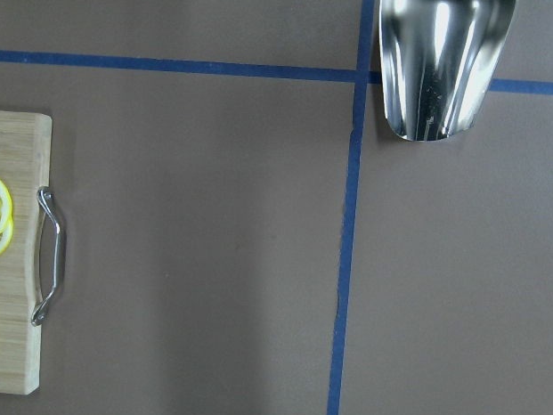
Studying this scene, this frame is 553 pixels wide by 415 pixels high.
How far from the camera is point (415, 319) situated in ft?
1.14

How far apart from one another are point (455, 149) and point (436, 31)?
9.3cm

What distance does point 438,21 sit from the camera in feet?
1.02

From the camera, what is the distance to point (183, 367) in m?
0.36

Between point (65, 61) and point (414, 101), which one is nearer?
point (414, 101)

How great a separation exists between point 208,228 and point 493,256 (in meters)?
0.24

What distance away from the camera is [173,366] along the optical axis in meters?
0.36

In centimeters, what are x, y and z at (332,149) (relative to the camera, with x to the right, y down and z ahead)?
(4.7, -4.9, 34.4)

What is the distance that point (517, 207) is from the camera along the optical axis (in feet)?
1.11

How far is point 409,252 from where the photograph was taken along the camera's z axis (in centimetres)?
34.5

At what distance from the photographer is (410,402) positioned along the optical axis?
13.82 inches

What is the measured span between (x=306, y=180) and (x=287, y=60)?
3.99 inches

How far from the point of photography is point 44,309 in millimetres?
357

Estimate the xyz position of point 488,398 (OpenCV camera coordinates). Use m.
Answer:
(0.179, 0.162, 0.347)

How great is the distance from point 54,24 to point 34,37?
21 mm

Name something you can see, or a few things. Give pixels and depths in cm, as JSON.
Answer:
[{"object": "metal scoop", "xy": [436, 56], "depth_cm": 31.5}]

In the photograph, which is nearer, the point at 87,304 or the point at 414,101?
the point at 414,101
